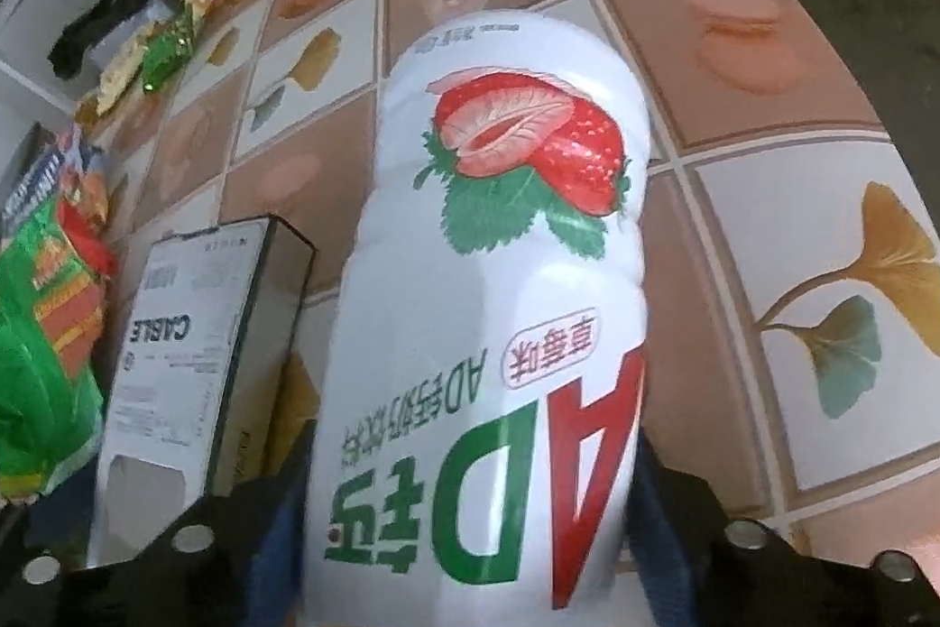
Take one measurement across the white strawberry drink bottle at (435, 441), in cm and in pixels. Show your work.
Real size ≈ 5.6 cm
Edge pixels: (316, 423), (633, 472)
Size in pixels = √((633 - 316)² + (472 - 423)²) = 321 px
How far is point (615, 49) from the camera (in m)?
0.171
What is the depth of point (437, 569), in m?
0.075
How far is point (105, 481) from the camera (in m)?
0.170
